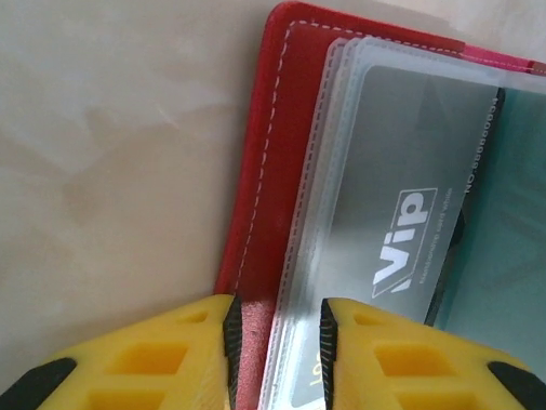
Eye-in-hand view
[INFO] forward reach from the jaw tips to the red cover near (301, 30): 10 millimetres.
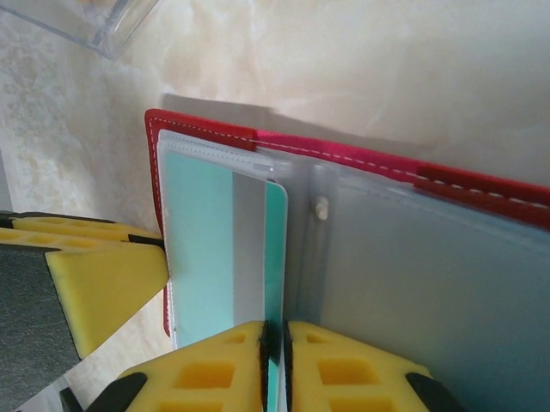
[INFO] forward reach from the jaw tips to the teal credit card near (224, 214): 17 millimetres.
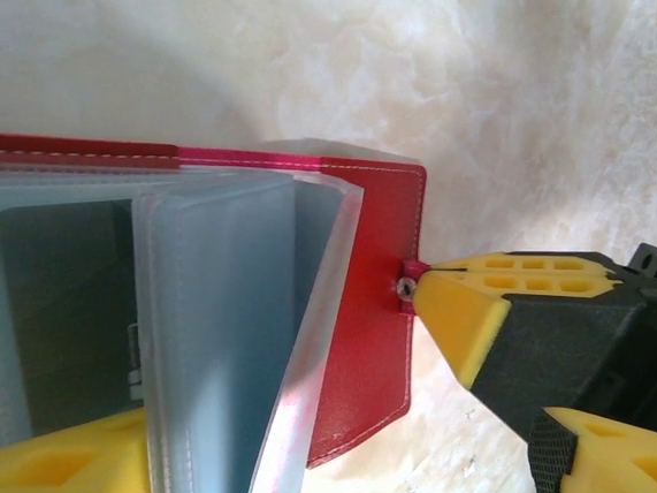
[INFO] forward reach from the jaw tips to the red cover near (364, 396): 68 millimetres.
